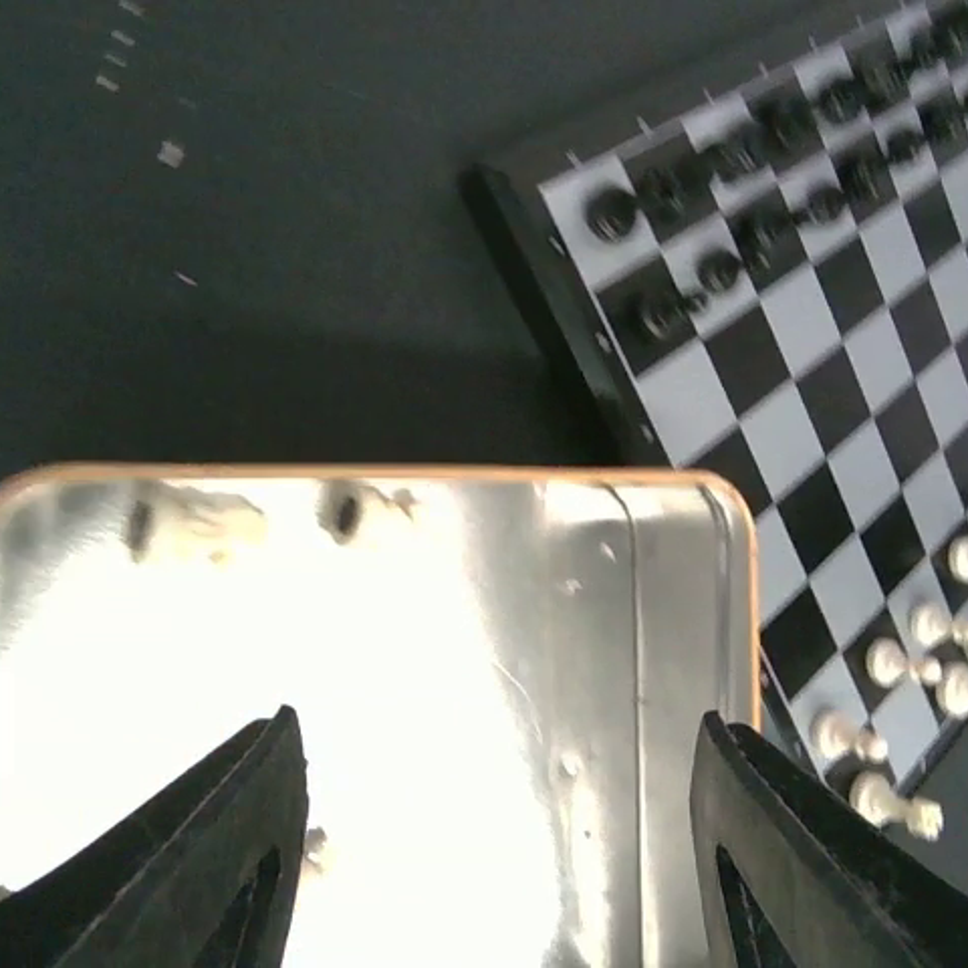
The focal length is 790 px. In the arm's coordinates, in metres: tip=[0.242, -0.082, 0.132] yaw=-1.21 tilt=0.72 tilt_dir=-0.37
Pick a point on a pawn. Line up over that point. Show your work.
Pawn: at (872, 797)
Spot straight below the gripper: (262, 644)
Gap right in the picture ≈ 0.215 m
Gap up in the picture ≈ -0.066 m
Picture right, in the arm's axes = (cos(yaw), sin(yaw)) = (cos(-1.21), sin(-1.21)) = (0.353, -0.936)
Picture up, in the arm's axes = (-sin(yaw), cos(yaw)) = (0.936, 0.353)
Move = gap right * picture right + gap up * picture up = 0.215 * (0.353, -0.936) + (-0.066) * (0.936, 0.353) = (0.014, -0.225) m
New position = tip + move = (0.242, -0.082) + (0.014, -0.225) = (0.256, -0.307) m
Length of the move = sqrt(0.014^2 + (-0.225)^2) = 0.225 m
Lined up to begin with (within 0.02 m)? 0.225 >= 0.02, so no
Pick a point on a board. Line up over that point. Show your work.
Board: at (886, 384)
Spot straight below the gripper: (262, 644)
Gap right in the picture ≈ 0.231 m
Gap up in the picture ≈ 0.088 m
Picture right, in the arm's axes = (cos(yaw), sin(yaw)) = (cos(-1.21), sin(-1.21)) = (0.353, -0.936)
Picture up, in the arm's axes = (-sin(yaw), cos(yaw)) = (0.936, 0.353)
Move = gap right * picture right + gap up * picture up = 0.231 * (0.353, -0.936) + 0.088 * (0.936, 0.353) = (0.164, -0.185) m
New position = tip + move = (0.242, -0.082) + (0.164, -0.185) = (0.406, -0.267) m
Length of the move = sqrt(0.164^2 + (-0.185)^2) = 0.247 m
Lined up to begin with (within 0.02 m)? 0.247 >= 0.02, so no
